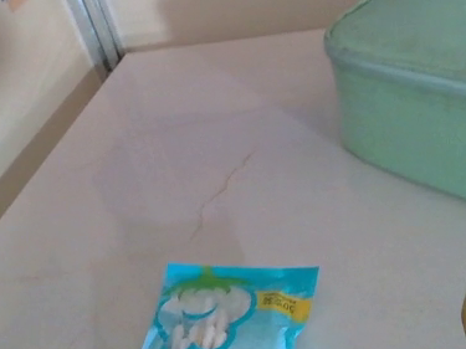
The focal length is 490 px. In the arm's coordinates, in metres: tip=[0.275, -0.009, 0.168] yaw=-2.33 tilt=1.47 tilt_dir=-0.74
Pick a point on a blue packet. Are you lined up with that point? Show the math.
Blue packet: pixel (214, 347)
Going straight down, the gripper lands: below the picture
Offset right in the picture ≈ -0.034 m
Offset up in the picture ≈ 0.086 m
Picture right, in the arm's axes = (cos(yaw), sin(yaw)) = (cos(-2.33), sin(-2.33)) = (-0.688, -0.725)
Picture up, in the arm's axes = (-sin(yaw), cos(yaw)) = (0.725, -0.688)
Move = offset right · picture right + offset up · picture up = -0.034 · (-0.688, -0.725) + 0.086 · (0.725, -0.688) = (0.086, -0.035) m
New position = tip + move = (0.275, -0.009) + (0.086, -0.035) = (0.361, -0.044) m
Distance to move = √(0.086² + (-0.035)²) = 0.093 m
Lined up (within 0.02 m)? 0.093 ≥ 0.02, so no
